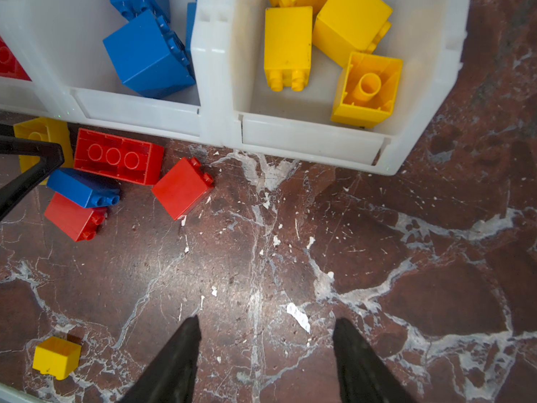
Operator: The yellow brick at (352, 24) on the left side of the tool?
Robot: nope
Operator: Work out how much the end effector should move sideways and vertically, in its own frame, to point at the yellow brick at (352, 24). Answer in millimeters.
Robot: 61 mm right / 106 mm up
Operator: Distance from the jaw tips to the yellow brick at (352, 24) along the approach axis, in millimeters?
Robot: approximately 126 mm
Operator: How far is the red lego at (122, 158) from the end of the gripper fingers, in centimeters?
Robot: approximately 16.8 cm
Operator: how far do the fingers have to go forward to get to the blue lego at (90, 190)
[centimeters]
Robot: approximately 10.7 cm
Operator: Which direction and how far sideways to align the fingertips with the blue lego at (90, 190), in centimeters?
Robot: 13.1 cm left
